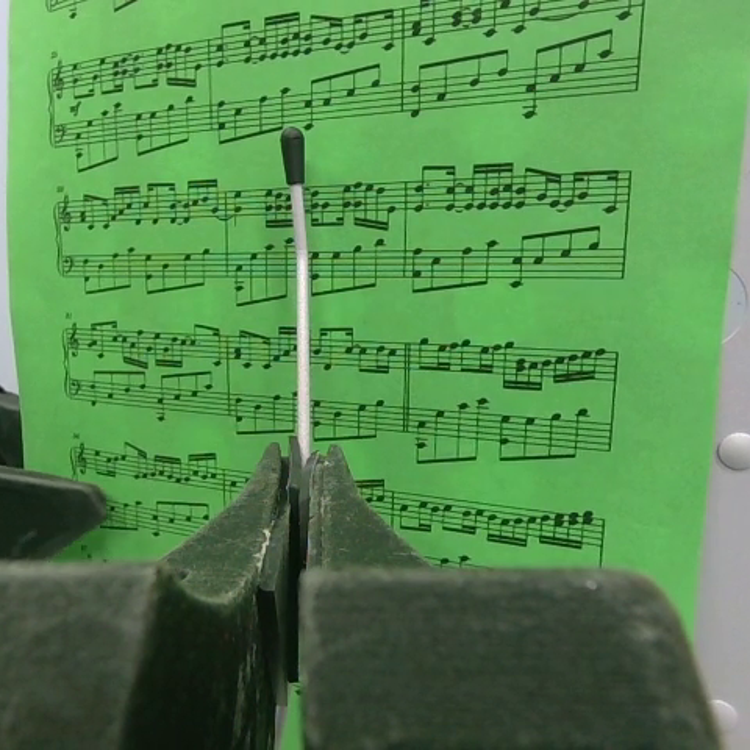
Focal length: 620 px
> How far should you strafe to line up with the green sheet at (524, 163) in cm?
right 4.8 centimeters
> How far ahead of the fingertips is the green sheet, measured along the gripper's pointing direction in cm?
4.3 centimeters
